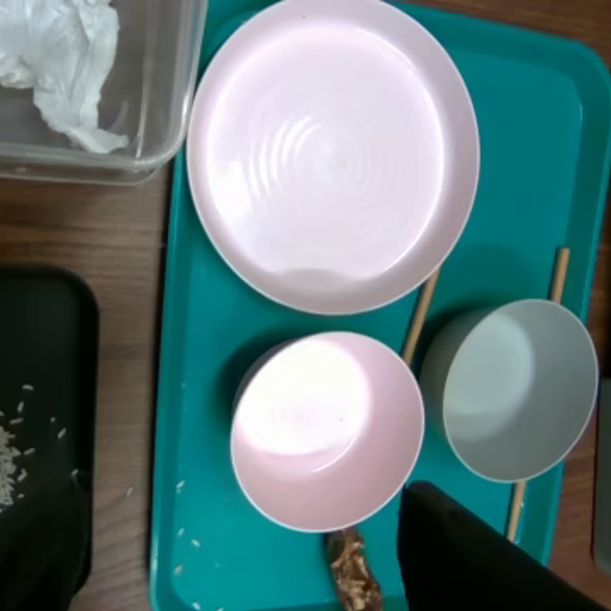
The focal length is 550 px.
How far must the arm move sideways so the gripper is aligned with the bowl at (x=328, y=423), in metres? 0.055 metres right
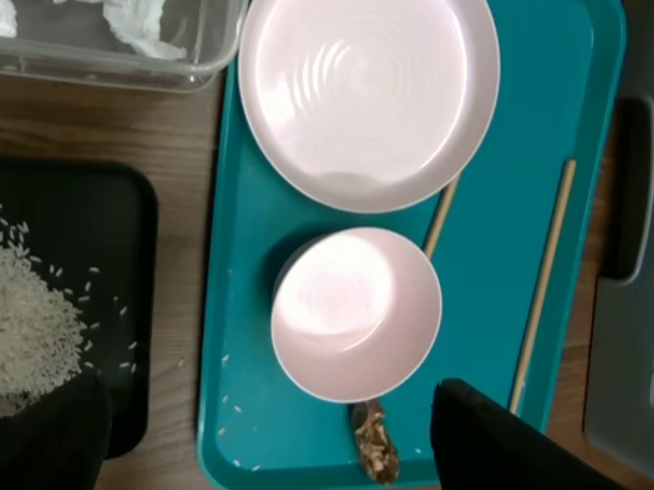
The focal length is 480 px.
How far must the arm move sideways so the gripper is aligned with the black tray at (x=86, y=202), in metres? 0.119 metres left
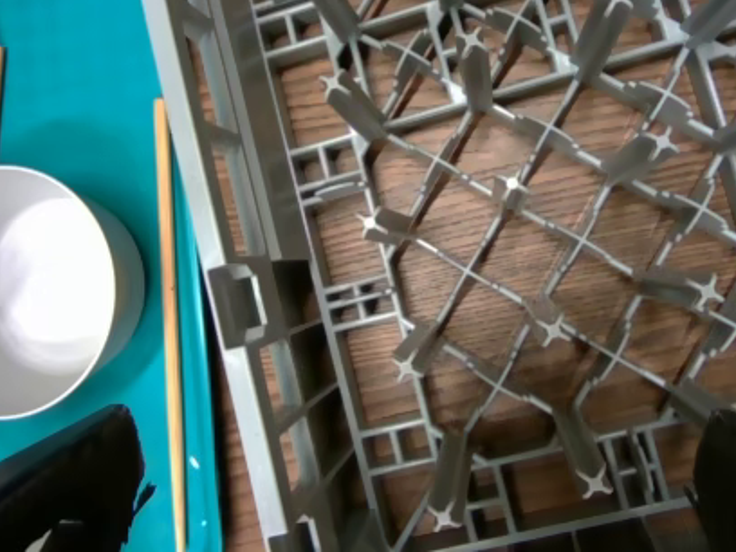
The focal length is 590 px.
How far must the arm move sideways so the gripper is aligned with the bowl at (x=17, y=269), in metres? 0.217 metres left
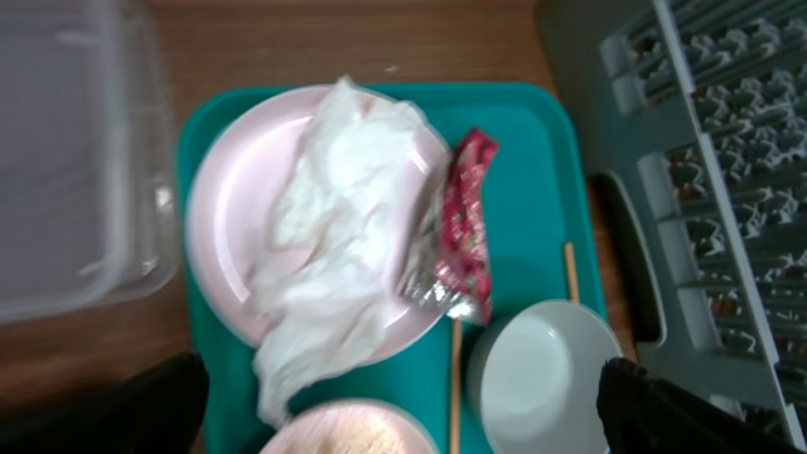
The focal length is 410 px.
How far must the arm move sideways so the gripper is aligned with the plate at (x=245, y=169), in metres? 0.104 metres left
